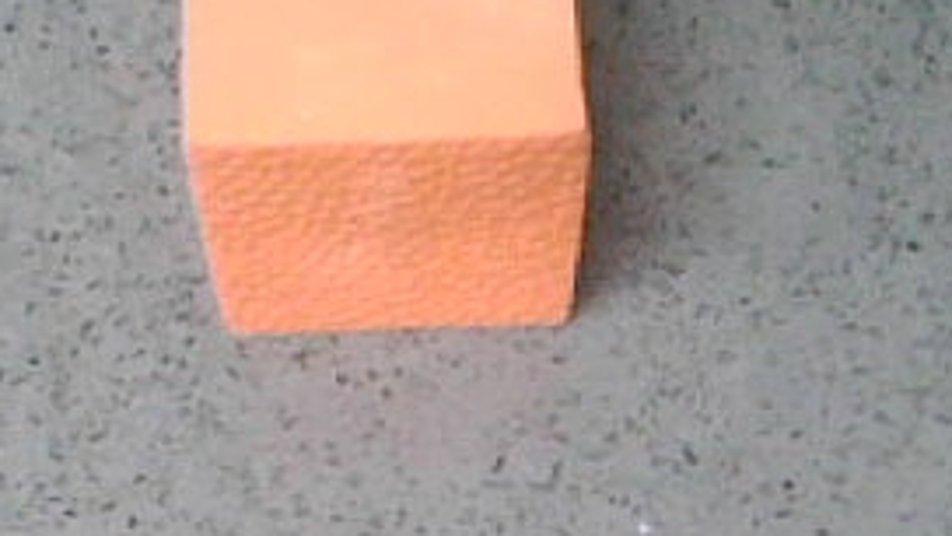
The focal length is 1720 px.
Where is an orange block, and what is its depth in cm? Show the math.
Pixel: (383, 40)
Endpoints: (187, 71), (579, 55)
Apparent span = sqrt((579 - 187)**2 + (71 - 55)**2) = 392 px
Real span ~ 5.7 cm
Depth = focal length * real span / apparent span = 1720 * 5.7 / 392 = 25.0 cm
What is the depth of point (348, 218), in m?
0.266
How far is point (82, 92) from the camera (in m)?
0.324
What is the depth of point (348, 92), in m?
0.249
